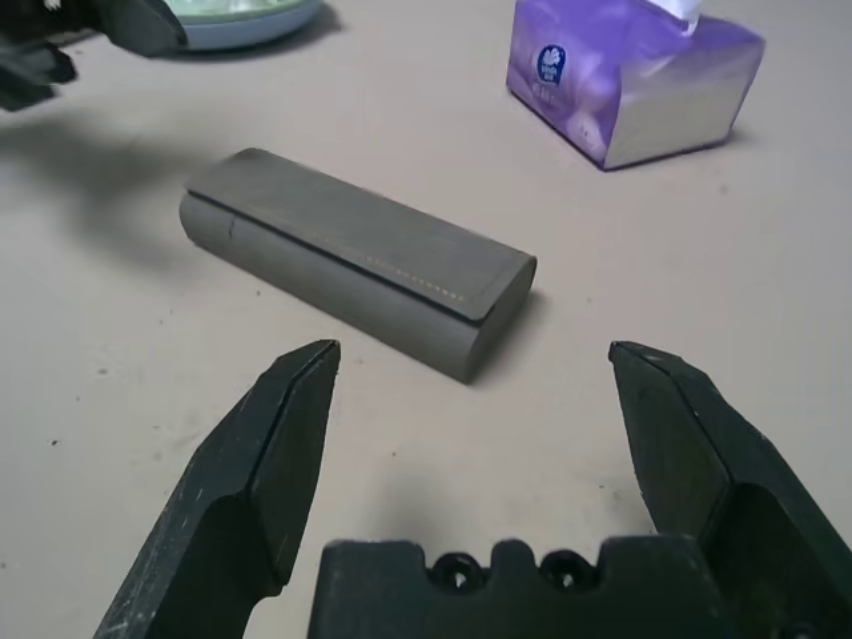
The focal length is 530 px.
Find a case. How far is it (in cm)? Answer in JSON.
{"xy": [360, 260], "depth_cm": 20.5}
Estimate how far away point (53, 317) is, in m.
0.214
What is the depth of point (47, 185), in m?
0.279
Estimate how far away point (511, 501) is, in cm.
16.8
